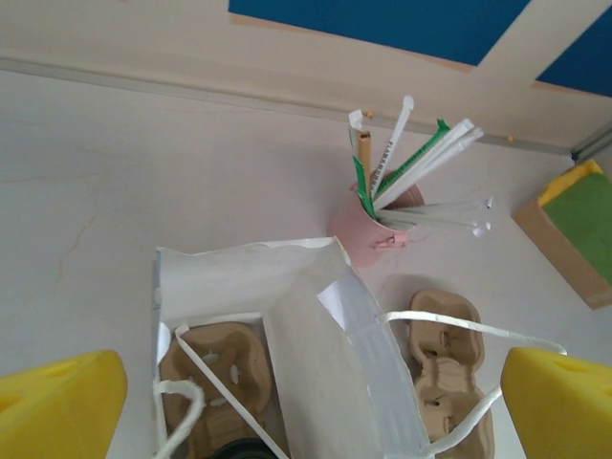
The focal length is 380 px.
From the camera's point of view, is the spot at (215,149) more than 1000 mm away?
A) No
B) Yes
A
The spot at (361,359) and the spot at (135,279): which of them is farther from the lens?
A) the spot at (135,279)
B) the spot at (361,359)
A
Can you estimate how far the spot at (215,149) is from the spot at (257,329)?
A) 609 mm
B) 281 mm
B
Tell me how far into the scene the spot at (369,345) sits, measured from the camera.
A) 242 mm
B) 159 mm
A
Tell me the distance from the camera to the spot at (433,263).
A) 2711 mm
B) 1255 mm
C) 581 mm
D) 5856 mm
C
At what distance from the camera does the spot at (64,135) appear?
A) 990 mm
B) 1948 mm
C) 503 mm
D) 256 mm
C
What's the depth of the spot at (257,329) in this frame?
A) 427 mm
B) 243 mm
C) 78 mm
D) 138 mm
A
